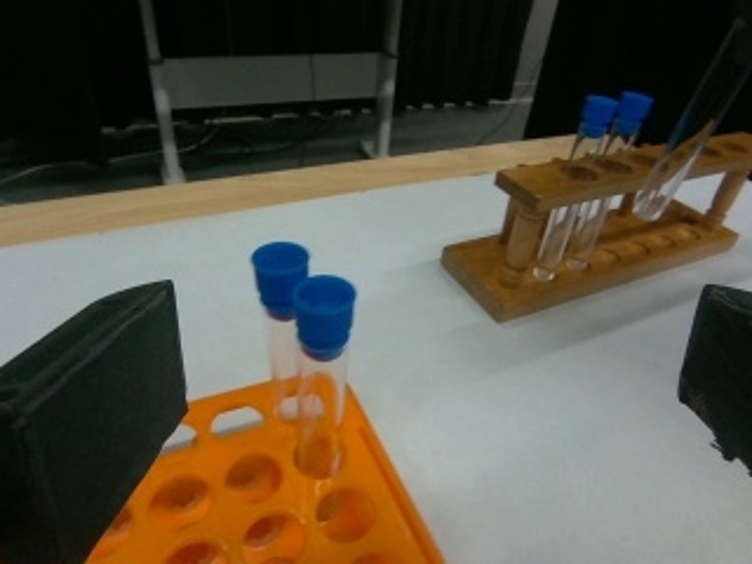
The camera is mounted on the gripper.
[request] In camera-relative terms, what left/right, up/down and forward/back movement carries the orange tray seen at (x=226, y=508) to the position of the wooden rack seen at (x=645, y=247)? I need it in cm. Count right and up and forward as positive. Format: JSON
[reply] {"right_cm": 23.9, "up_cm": 9.5, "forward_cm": 21.8}
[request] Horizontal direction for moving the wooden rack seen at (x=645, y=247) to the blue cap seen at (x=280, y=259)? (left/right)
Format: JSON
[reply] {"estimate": "left"}
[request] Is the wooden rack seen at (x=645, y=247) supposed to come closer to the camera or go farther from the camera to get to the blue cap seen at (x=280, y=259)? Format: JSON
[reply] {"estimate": "closer"}
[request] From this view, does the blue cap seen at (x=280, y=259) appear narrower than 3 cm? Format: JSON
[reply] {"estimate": true}
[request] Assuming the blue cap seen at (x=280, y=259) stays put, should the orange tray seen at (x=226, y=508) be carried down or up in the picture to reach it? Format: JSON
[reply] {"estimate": "up"}
